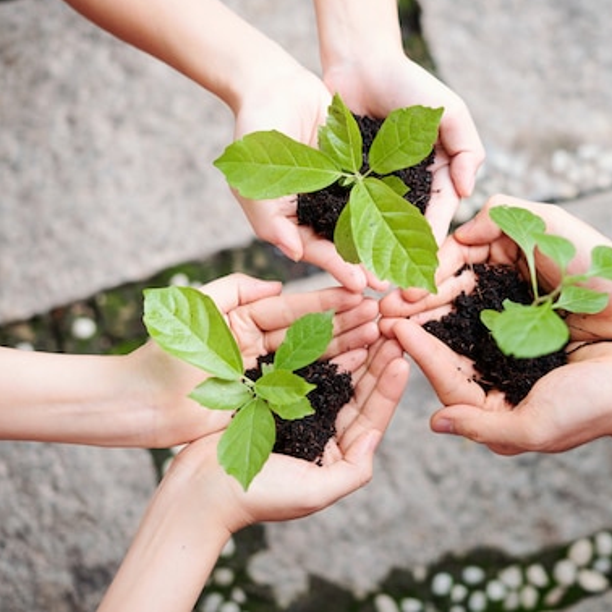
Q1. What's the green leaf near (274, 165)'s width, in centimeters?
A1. Approximately 3.7cm.

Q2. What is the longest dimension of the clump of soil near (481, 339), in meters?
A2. Approximately 0.090m.

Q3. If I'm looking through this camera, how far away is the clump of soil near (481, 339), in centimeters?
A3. Approximately 84.9cm.

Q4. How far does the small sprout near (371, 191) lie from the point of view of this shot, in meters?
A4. Approximately 0.758m.

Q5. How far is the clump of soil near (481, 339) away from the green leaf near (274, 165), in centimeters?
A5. Approximately 18.3cm.

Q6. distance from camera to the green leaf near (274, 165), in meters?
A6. Approximately 0.752m.

